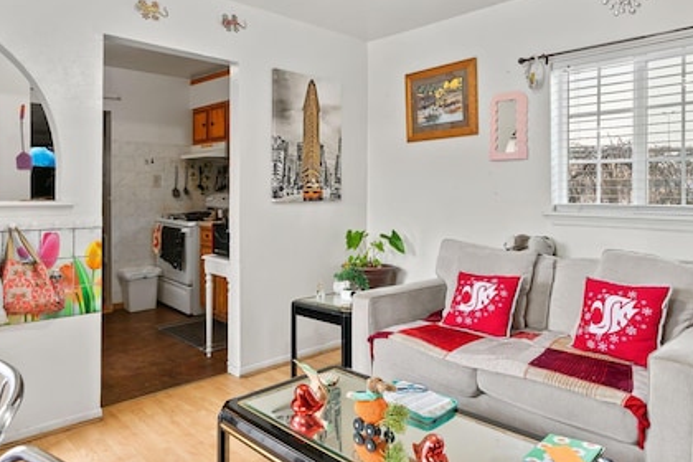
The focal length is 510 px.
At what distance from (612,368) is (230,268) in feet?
7.80

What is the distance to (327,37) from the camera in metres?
3.78

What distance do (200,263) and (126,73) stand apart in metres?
2.08

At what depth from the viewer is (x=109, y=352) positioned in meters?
3.93

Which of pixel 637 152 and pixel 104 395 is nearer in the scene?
pixel 637 152

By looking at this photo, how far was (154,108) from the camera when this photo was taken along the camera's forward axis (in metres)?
5.41

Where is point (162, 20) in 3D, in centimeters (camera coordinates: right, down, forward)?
(-106, -122, 293)

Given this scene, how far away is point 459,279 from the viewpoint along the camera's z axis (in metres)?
2.86

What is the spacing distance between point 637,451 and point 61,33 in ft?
10.3

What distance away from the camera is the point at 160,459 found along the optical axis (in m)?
2.43

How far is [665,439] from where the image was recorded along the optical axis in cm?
172

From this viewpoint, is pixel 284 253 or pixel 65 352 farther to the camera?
pixel 284 253

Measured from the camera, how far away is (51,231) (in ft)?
8.73

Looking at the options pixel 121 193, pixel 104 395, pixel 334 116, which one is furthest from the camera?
pixel 121 193

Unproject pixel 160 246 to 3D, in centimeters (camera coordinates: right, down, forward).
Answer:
(-187, 15, 528)

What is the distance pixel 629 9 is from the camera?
263cm

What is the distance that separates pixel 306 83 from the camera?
12.0ft

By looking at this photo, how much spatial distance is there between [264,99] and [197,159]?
2.43m

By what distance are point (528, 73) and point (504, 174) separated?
643 millimetres

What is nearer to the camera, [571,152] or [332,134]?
[571,152]

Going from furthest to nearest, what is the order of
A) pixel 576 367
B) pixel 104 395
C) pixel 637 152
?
pixel 104 395
pixel 637 152
pixel 576 367

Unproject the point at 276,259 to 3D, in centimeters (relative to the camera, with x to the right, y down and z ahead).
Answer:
(-48, 19, 361)

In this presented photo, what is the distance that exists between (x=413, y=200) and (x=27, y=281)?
2.45 meters
